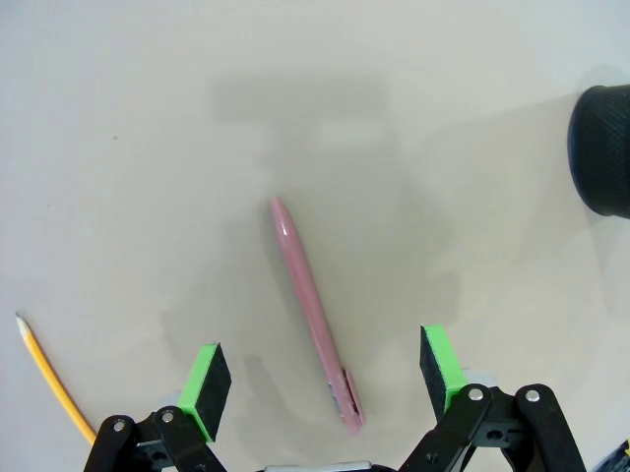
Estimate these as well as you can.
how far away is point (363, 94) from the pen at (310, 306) It comes to 4.1 inches.
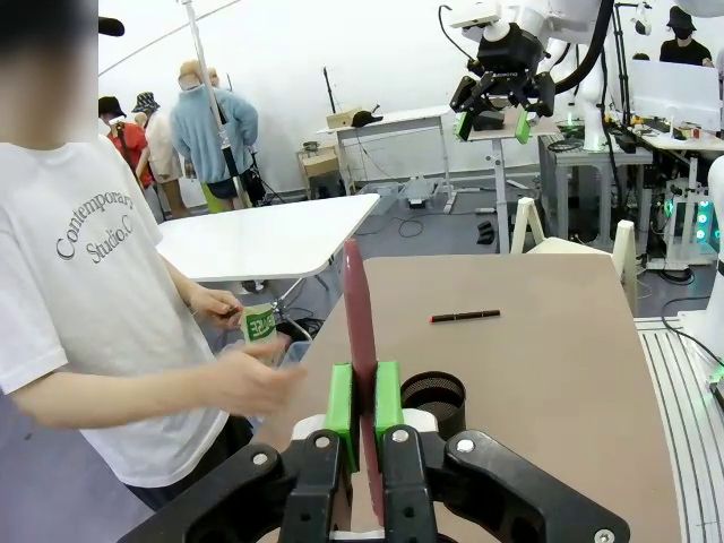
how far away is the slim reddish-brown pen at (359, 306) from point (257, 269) It comes to 41.4 inches.
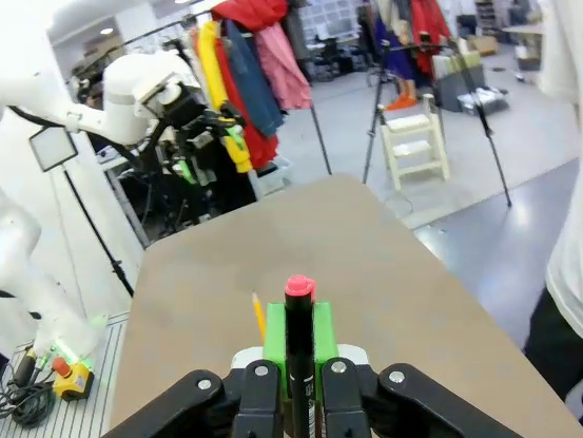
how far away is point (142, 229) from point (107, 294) It comes to 55.1 inches.
